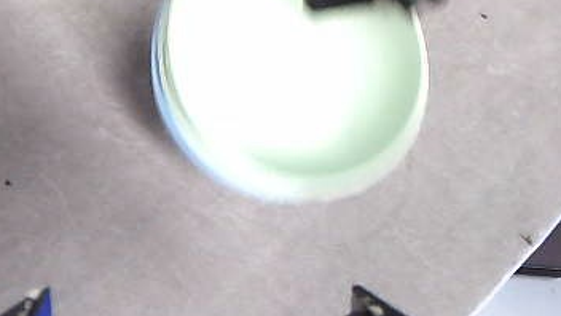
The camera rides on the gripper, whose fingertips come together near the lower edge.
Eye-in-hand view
**What depth would a depth sensor at the camera report for the pale green bowl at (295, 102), in cm?**
Approx. 42.2 centimeters

**Determine whether the gripper is lined up with the pale green bowl to a tolerance of 3.1 centimeters.**
No

